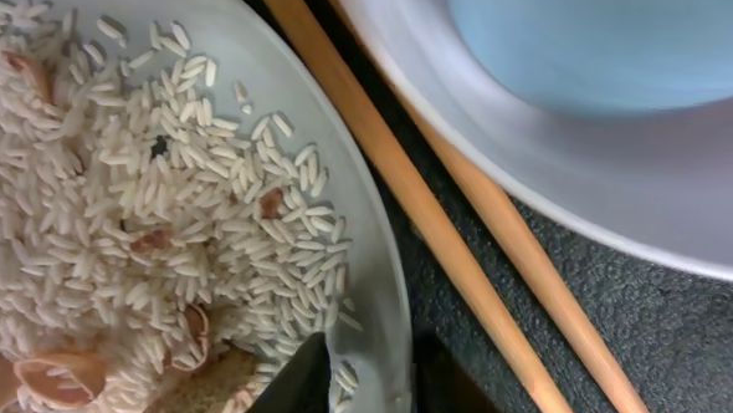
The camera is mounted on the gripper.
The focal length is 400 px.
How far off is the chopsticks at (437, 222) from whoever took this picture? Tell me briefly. In camera coordinates, the chopsticks at (437, 222) has a depth of 9.4 cm.
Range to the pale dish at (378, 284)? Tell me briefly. The camera sees the pale dish at (378, 284) at a depth of 9.7 cm.
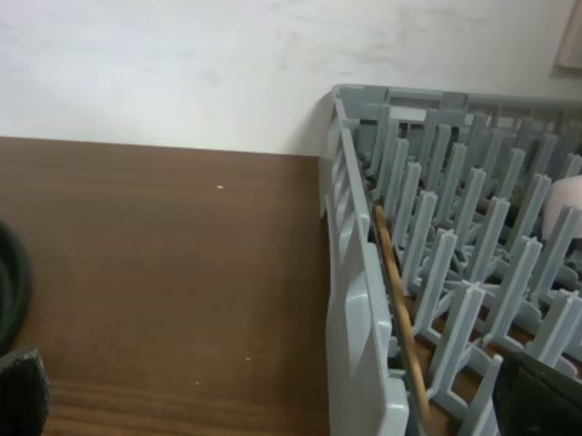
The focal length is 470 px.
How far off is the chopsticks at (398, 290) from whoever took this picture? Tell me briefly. In camera coordinates, the chopsticks at (398, 290) has a depth of 35.7 cm.
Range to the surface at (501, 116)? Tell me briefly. The camera sees the surface at (501, 116) at a depth of 57.4 cm.
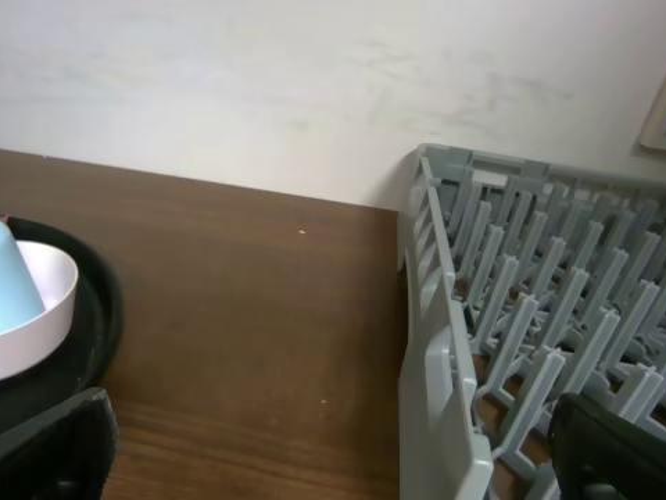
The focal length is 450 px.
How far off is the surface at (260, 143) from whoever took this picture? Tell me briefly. In camera coordinates, the surface at (260, 143) has a depth of 59.3 cm.
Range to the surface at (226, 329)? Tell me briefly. The camera sees the surface at (226, 329) at a depth of 36.9 cm.
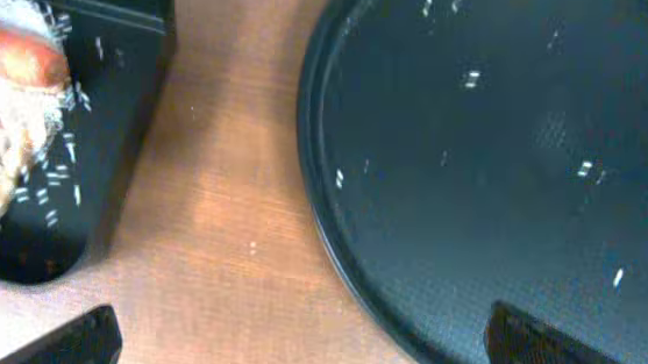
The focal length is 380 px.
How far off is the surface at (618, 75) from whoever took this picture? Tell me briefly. In camera coordinates, the surface at (618, 75) has a depth of 28.7 cm.
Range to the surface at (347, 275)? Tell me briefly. The camera sees the surface at (347, 275) at a depth of 22.4 cm.
